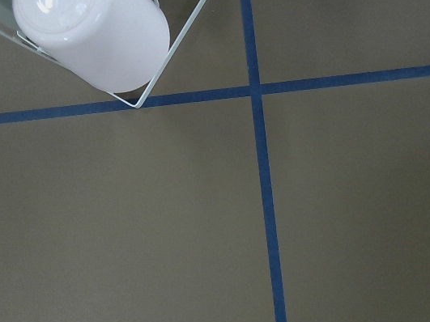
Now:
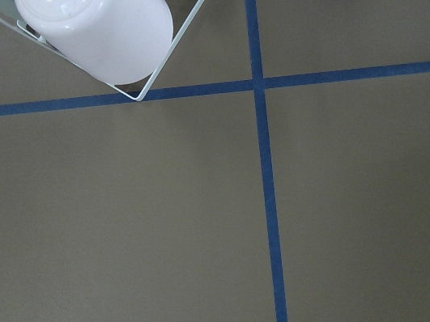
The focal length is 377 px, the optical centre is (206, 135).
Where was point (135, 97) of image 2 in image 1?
[134, 104]
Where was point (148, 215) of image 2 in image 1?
[148, 221]
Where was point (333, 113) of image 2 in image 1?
[329, 118]
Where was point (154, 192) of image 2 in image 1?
[153, 197]
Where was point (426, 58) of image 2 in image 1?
[421, 63]
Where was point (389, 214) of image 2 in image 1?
[387, 218]
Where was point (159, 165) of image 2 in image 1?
[158, 171]
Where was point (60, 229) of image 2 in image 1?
[61, 235]
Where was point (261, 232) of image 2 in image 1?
[259, 237]
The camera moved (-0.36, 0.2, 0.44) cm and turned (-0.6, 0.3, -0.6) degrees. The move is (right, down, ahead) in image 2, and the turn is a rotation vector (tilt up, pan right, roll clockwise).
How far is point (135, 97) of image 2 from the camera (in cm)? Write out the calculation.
Same point in image 1: (134, 104)
Lens distortion: small
Without the rotation = (134, 104) rotated by (0.6, -0.3, 0.6) degrees = (132, 99)
Disparity in x = 132 - 135 = -3 px, too small to triangulate
Estimated depth ≈ 35.3 cm
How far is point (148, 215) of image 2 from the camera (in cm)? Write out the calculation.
Same point in image 1: (148, 221)
Lens distortion: small
Without the rotation = (148, 221) rotated by (0.6, -0.3, 0.6) degrees = (145, 216)
Disparity in x = 145 - 148 = -3 px, too small to triangulate
Estimated depth ≈ 35.1 cm
